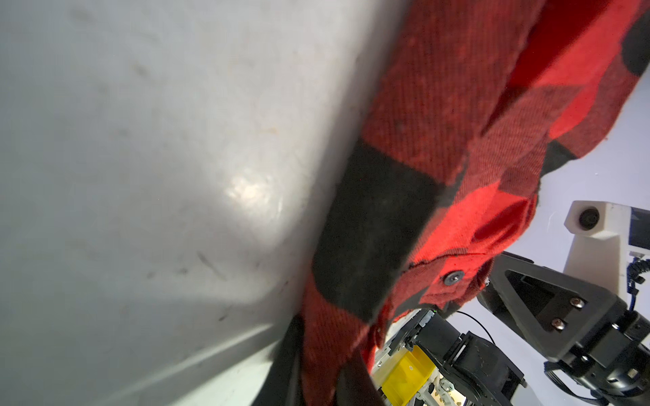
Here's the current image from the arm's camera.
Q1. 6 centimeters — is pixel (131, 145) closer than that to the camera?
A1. yes

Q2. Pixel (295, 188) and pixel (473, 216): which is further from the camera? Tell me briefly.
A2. It would be pixel (473, 216).

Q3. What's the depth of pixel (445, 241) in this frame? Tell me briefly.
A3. Approximately 10.2 centimeters.

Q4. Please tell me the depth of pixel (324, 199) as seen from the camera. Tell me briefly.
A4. Somewhere near 6.6 centimeters.

